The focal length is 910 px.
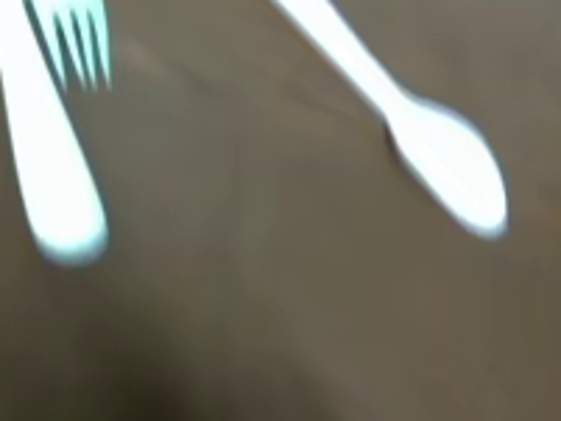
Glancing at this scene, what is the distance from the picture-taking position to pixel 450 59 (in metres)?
0.37

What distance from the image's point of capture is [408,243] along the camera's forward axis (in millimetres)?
303

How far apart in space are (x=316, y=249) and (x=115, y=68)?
9.3 cm

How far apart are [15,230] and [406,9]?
0.20 m

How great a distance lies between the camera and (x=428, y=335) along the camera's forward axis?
0.28 metres

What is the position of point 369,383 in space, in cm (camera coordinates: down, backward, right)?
(4.9, -26.6, 2.4)

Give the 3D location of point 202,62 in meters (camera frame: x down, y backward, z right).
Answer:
(-0.053, -0.323, -0.029)

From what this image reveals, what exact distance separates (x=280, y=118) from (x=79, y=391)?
12.7 centimetres

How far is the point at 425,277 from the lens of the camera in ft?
0.97

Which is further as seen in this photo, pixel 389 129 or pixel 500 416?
pixel 389 129

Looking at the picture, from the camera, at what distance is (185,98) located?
310 mm

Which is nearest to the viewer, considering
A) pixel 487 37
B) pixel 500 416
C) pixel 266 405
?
pixel 266 405

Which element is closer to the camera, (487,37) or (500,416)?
(500,416)

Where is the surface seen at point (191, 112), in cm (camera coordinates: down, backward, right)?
(-3.3, -30.6, -3.1)

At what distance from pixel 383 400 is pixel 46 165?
0.394 feet

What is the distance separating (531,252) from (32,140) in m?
0.17

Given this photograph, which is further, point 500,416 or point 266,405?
point 500,416

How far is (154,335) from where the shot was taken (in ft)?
0.82

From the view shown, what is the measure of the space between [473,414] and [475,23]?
0.18 meters

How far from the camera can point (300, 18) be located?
0.35 meters

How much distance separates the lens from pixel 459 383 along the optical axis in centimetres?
27.6

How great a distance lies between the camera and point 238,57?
1.088 ft

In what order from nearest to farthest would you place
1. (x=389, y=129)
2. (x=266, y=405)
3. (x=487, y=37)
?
(x=266, y=405) → (x=389, y=129) → (x=487, y=37)
